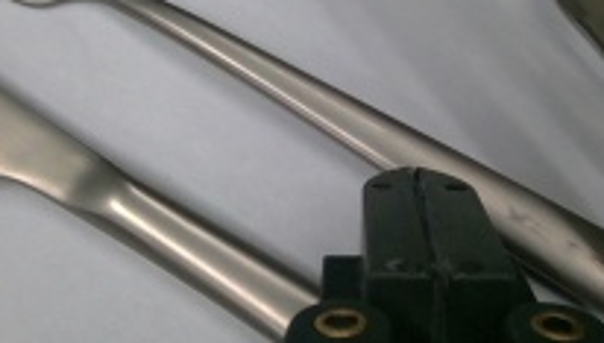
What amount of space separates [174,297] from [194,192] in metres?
0.02

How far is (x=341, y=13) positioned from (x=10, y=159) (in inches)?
2.66

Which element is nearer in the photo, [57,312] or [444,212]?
[444,212]

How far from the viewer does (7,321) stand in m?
0.11

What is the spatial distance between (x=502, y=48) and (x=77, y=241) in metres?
0.09

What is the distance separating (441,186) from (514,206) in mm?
20

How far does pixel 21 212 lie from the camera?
4.63 inches

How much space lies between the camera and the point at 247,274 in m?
0.11

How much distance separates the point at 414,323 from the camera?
7.2 cm

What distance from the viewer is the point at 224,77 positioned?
0.12m

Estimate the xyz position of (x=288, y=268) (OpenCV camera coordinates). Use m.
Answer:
(-0.002, 0.017, 0.110)

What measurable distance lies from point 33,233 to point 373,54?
70mm

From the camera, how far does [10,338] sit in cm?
11.1

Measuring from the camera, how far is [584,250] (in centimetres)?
10.5

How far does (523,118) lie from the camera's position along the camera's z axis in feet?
0.38

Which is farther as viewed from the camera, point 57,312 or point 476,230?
point 57,312

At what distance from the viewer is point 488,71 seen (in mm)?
119

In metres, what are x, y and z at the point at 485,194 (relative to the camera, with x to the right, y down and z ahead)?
(0.032, 0.004, 0.110)

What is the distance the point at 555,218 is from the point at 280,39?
6.1 centimetres

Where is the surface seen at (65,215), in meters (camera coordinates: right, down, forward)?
(-0.042, 0.008, 0.116)
